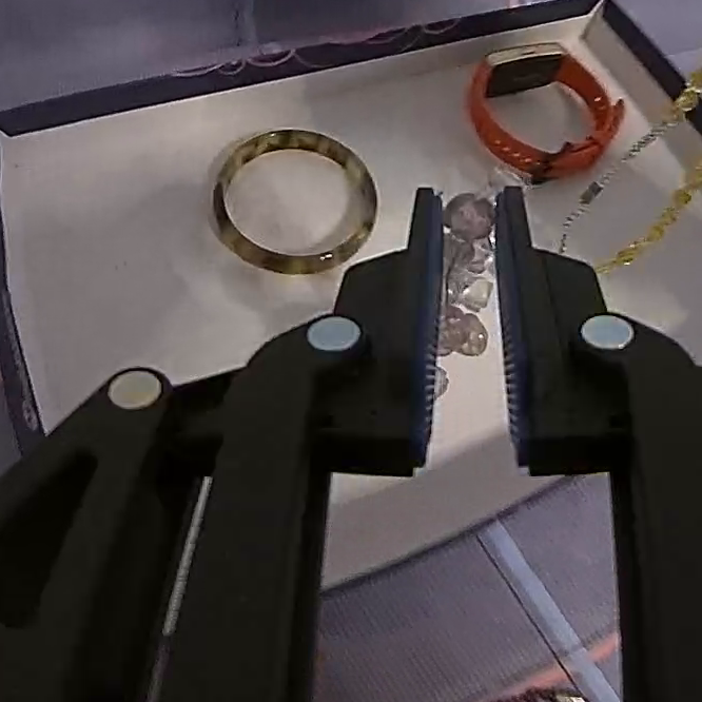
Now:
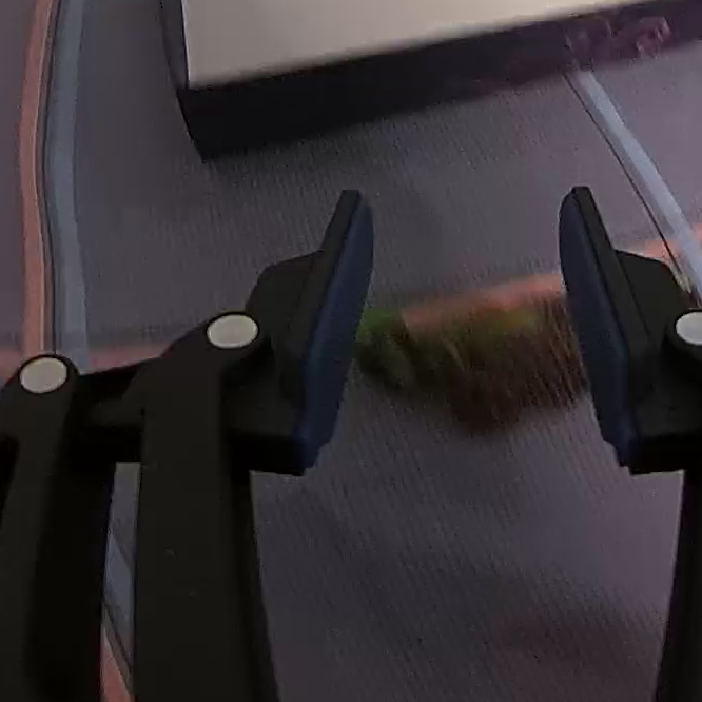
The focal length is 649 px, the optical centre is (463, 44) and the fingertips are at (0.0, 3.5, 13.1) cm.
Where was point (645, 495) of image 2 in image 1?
out of view
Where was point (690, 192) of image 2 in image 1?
[588, 617]
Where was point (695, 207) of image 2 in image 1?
[592, 631]
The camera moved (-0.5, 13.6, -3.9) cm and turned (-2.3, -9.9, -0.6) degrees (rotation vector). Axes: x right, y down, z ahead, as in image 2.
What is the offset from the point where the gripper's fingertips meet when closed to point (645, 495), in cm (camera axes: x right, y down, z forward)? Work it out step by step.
Match in image 1: out of view, so can't triangulate
Estimated depth ≈ 11.8 cm
Right of the camera ≈ 4.2 cm
Down from the camera ≈ 10.4 cm
From the fingertips = (right, down, depth) − fingertips = (4.2, 10.4, 11.8) − (0.0, 3.5, 13.1) = (4.2, 6.9, -1.3) cm
Between the fingers? no
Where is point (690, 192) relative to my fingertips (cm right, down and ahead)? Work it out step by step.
Match in image 1: (588, 617)
Lens distortion: too large to triangulate
Estimated depth ≈ 18.2 cm
Right of the camera ≈ 6.8 cm
Down from the camera ≈ 4.4 cm
From the fingertips = (right, down, depth) − fingertips = (6.8, 4.4, 18.2) − (0.0, 3.5, 13.1) = (6.8, 0.9, 5.1) cm
Between the fingers? no
